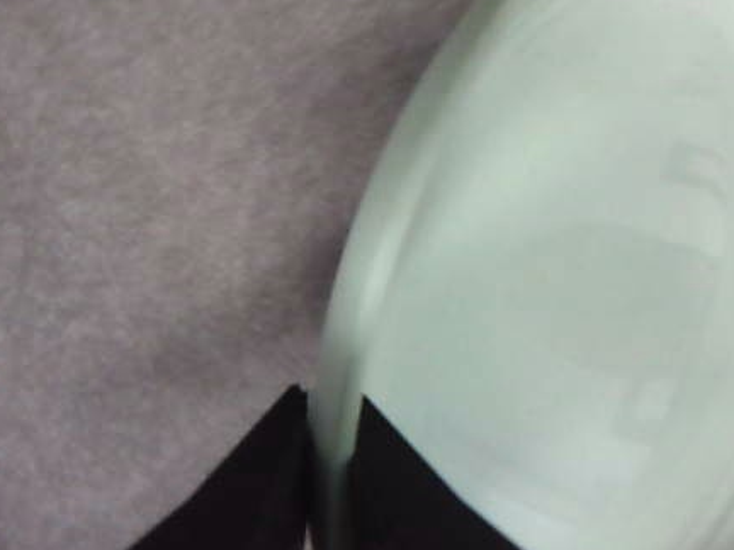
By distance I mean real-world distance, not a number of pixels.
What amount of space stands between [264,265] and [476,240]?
0.249 feet

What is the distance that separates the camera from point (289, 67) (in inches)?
7.50

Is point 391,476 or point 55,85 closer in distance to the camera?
point 391,476

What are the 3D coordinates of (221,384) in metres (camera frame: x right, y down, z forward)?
(-0.039, 0.029, 0.205)

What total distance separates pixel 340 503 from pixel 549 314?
0.073m

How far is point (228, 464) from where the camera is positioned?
0.320 ft

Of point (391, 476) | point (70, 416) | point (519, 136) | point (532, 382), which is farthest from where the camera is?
point (70, 416)

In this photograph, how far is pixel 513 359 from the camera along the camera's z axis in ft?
0.515

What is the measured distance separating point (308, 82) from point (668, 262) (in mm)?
95

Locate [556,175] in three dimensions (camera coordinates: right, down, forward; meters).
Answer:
(0.036, -0.019, 0.147)

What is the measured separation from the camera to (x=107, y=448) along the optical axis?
201 millimetres

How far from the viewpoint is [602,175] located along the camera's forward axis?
0.505ft

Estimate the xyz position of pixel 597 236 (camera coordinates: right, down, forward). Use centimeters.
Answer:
(4.7, -0.8, 15.9)

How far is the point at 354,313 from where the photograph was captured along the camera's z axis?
0.324 feet

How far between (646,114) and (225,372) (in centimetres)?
12.0

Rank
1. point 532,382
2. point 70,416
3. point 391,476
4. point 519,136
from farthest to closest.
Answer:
1. point 70,416
2. point 532,382
3. point 519,136
4. point 391,476

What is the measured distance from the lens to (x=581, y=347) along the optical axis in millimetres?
168

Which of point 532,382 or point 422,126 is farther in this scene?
point 532,382

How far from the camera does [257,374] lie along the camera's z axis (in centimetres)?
20.7

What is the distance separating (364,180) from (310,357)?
5.0cm

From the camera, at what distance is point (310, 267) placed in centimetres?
20.4

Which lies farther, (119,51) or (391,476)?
(119,51)
